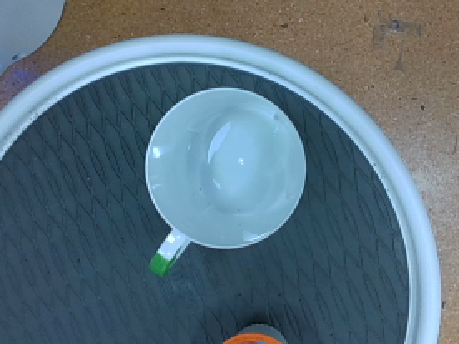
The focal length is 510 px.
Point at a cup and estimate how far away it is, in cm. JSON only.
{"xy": [227, 165], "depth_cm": 29.8}
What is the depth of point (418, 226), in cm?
28.9
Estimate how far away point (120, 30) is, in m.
0.494
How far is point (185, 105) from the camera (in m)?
0.234
